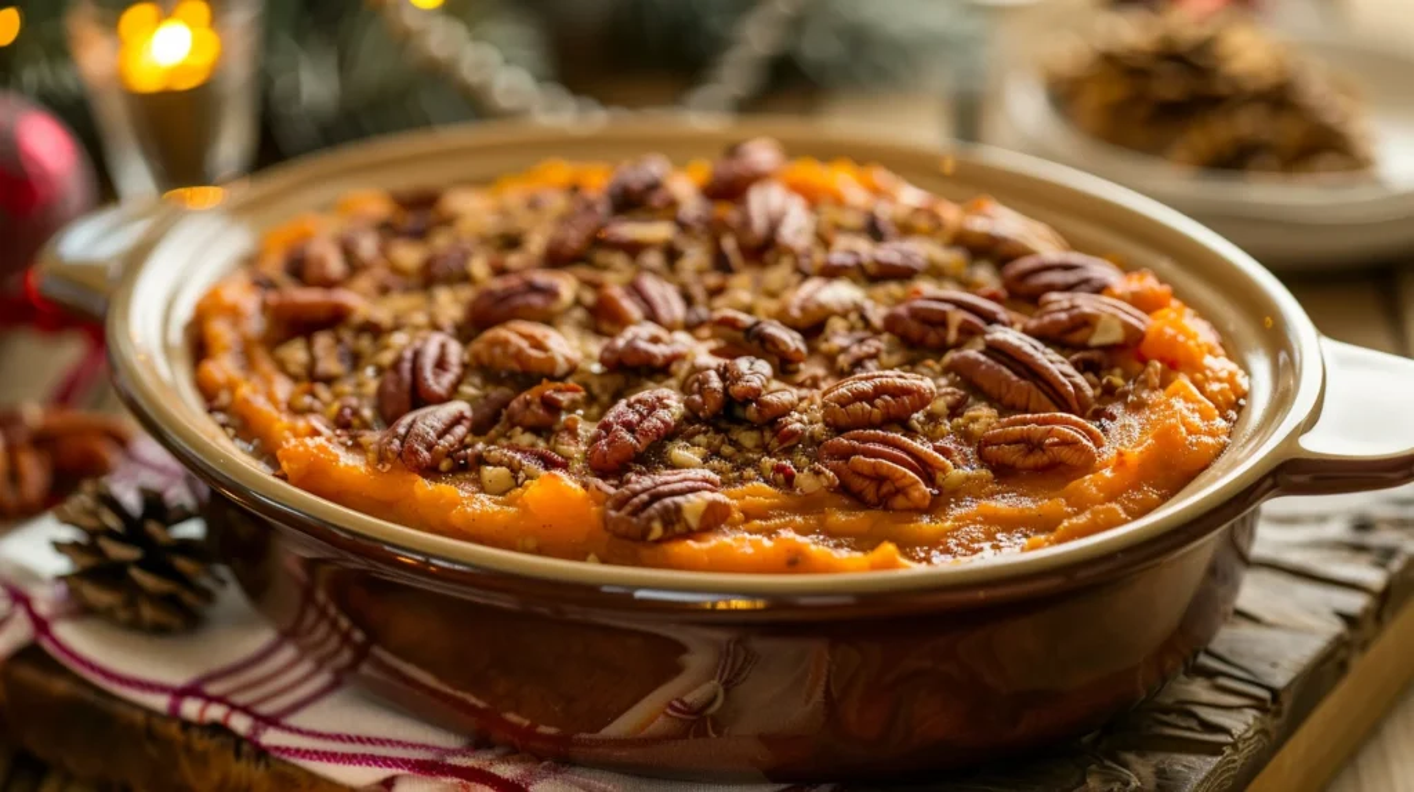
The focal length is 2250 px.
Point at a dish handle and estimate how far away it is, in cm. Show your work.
Location: (97, 254)
Opposite edges: (46, 298), (165, 200)
Apparent size = √((165 − 46)² + (298 − 200)²) = 154 px
Real size ≈ 3.7 cm
Distance = focal length × real size / apparent size = 2250 × 3.7 / 154 = 54.1 cm
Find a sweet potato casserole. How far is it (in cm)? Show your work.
Location: (711, 366)
Opposite edges: (202, 345), (1242, 393)
Apparent size = √((1242 − 202)² + (393 − 345)²) = 1041 px
Real size ≈ 22.8 cm
Distance = focal length × real size / apparent size = 2250 × 22.8 / 1041 = 49.3 cm
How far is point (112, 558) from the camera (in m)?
0.51
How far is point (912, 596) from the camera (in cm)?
41.1
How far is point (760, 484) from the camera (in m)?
0.46
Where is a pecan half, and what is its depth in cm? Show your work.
Location: (1022, 374)
Opposite edges: (954, 352), (1094, 399)
Apparent size = √((1094 − 954)² + (399 − 352)²) = 148 px
Real size ≈ 3.1 cm
Distance = focal length × real size / apparent size = 2250 × 3.1 / 148 = 47.1 cm
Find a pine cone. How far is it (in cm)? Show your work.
Location: (134, 560)
Opposite edges: (64, 501), (200, 616)
Apparent size = √((200 − 64)² + (616 − 501)²) = 178 px
Real size ≈ 4.1 cm
Distance = focal length × real size / apparent size = 2250 × 4.1 / 178 = 51.8 cm
